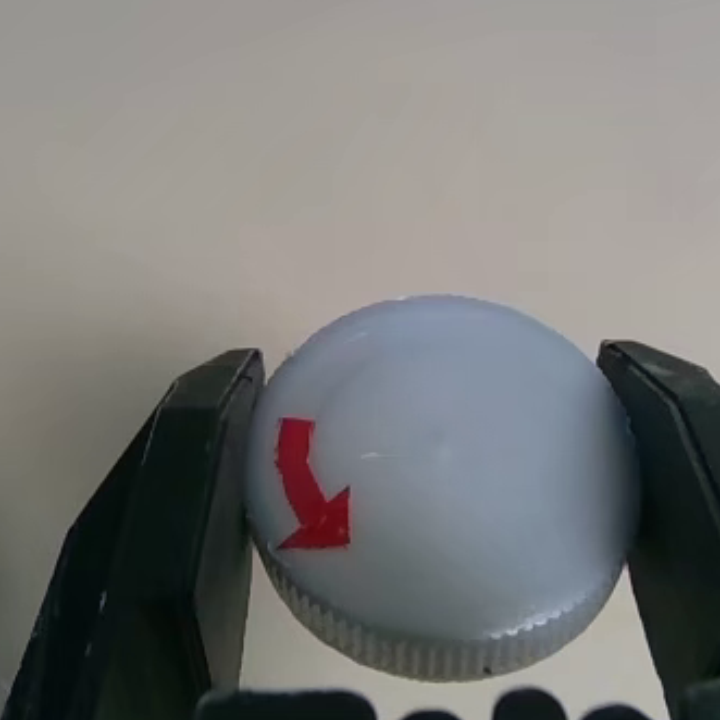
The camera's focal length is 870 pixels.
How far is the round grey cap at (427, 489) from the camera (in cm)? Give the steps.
Actual size ≈ 4.9 cm
Edge pixels: (246, 489), (636, 489)
Apparent size = 636 - 246 = 390 px
Distance = focal length · actual size / apparent size = 870 · 4.9 / 390 = 10.9 cm
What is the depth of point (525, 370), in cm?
11.2
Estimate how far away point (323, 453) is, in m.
0.107
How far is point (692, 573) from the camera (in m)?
0.091
